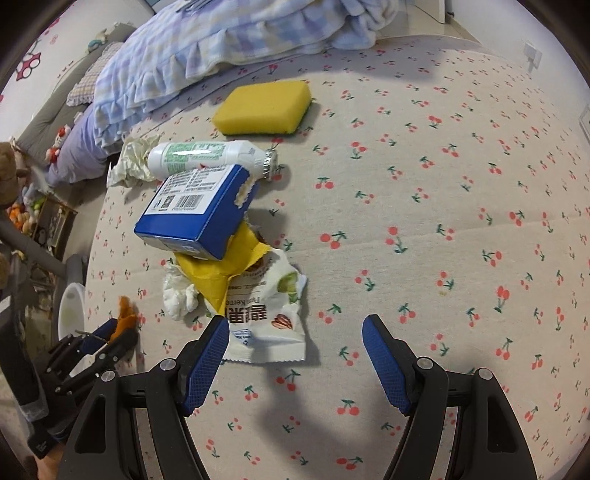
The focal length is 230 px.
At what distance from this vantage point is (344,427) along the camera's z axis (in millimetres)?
116

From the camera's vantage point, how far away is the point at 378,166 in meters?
0.15

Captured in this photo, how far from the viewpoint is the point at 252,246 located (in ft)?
0.45

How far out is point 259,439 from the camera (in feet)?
0.41

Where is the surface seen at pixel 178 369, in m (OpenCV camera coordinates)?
(-0.044, 0.041, 0.069)

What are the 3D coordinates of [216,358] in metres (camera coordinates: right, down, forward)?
(-0.036, 0.044, 0.091)

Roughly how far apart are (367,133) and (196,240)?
15.8 cm

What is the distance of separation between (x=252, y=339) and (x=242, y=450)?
99 mm

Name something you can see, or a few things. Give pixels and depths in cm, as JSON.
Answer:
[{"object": "white bottle", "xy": [207, 155], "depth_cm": 15.2}, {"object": "white snack wrapper", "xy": [269, 325], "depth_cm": 13.5}, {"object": "white tissue", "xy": [177, 295], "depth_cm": 15.4}, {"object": "yellow sponge", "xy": [264, 107], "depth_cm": 16.8}, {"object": "yellow bag", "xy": [221, 273], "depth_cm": 13.3}, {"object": "blue box", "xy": [195, 210], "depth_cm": 12.2}]

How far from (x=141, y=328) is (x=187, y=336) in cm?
6.8

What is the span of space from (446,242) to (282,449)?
0.600ft

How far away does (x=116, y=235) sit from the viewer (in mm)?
233

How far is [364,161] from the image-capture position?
0.16 m

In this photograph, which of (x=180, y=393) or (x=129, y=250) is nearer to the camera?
(x=180, y=393)

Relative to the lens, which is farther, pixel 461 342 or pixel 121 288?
pixel 121 288

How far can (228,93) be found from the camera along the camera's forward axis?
0.795 ft

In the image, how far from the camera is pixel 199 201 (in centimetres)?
12.5
